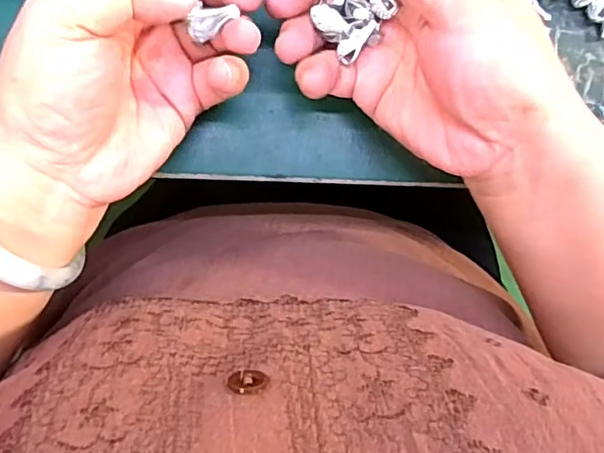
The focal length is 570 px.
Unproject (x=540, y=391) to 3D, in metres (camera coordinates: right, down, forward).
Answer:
(0.077, 0.053, 0.185)

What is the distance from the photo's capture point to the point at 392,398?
0.182 m

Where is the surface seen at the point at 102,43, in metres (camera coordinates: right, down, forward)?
(-0.066, -0.061, 0.187)

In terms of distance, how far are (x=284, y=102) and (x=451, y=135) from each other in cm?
8.5

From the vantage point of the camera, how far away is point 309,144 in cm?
27.2

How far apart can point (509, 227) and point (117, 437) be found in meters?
0.170

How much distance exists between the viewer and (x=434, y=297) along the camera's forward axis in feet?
0.928

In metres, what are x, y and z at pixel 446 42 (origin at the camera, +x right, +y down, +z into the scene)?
(0.051, -0.065, 0.196)

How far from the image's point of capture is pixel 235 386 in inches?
7.04

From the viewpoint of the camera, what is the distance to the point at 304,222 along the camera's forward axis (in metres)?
0.353

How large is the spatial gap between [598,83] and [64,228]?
259mm

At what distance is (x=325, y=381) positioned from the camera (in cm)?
18.7

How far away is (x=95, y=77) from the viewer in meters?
0.189

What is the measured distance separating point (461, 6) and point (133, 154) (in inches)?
5.18

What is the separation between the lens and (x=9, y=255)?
0.206 meters

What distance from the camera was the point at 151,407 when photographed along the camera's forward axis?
175 millimetres

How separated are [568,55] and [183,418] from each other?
0.815 ft

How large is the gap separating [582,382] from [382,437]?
3.02 inches
